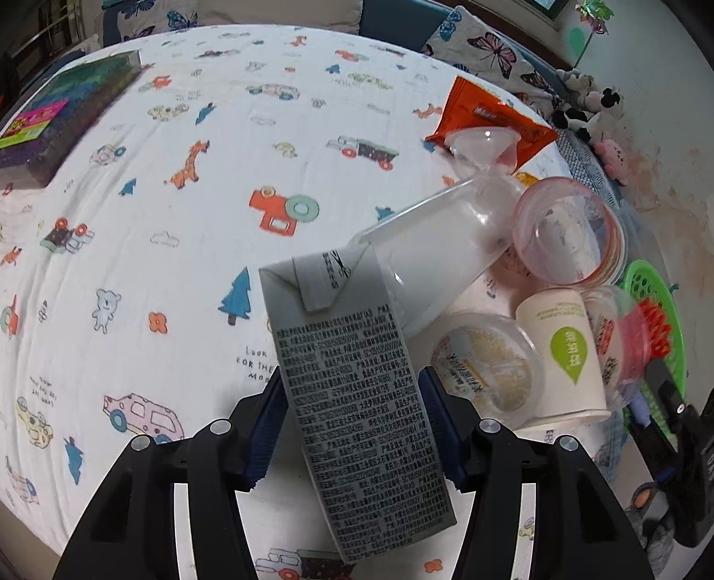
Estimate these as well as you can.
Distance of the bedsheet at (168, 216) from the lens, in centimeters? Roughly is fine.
15
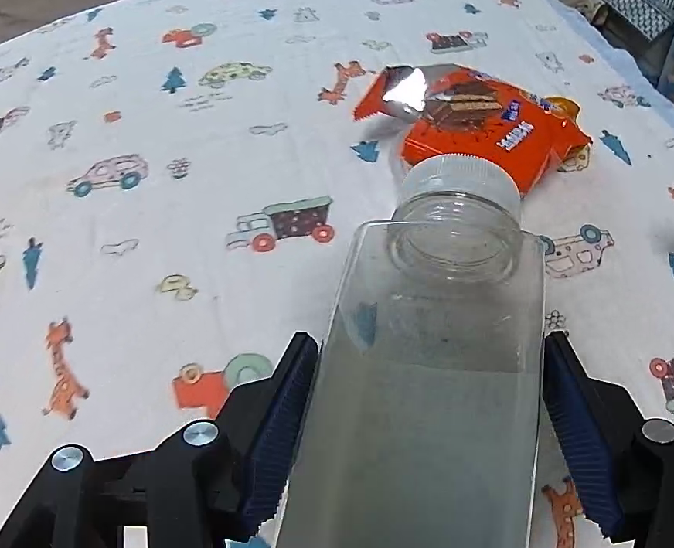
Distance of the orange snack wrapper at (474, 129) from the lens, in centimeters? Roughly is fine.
20
